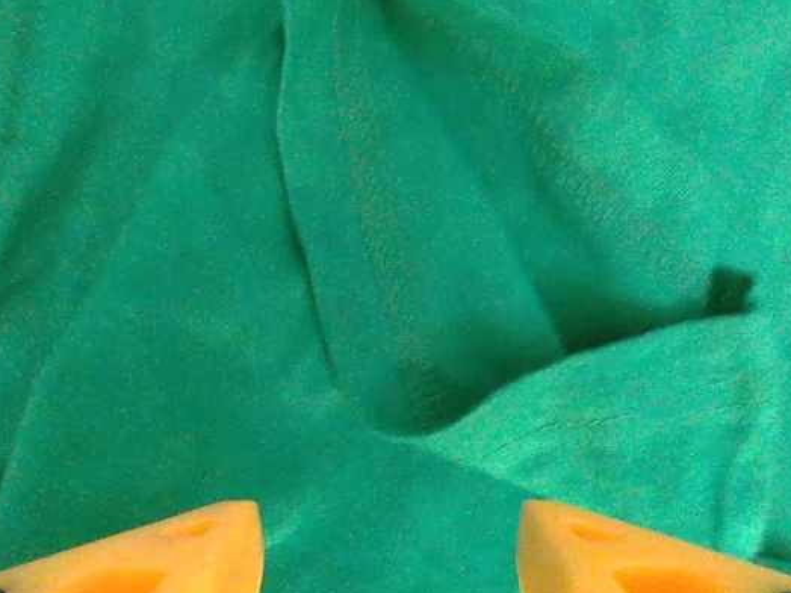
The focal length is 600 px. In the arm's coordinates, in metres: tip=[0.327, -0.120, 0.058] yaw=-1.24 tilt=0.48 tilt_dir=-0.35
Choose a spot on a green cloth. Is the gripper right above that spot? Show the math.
Green cloth: at (341, 238)
Going straight down, the gripper lands at: (339, 465)
Gap right in the picture ≈ 0.001 m
Gap up in the picture ≈ 0.048 m
Picture right, in the arm's axes = (cos(yaw), sin(yaw)) = (cos(-1.24), sin(-1.24)) = (0.325, -0.946)
Picture up, in the arm's axes = (-sin(yaw), cos(yaw)) = (0.946, 0.325)
Move = gap right * picture right + gap up * picture up = 0.001 * (0.325, -0.946) + 0.048 * (0.946, 0.325) = (0.046, 0.015) m
Goal = tip + move = (0.327, -0.120) + (0.046, 0.015) = (0.373, -0.105) m
Length of the move = sqrt(0.046^2 + 0.015^2) = 0.048 m
Lined up (within 0.02 m)? 0.048 >= 0.02, so no
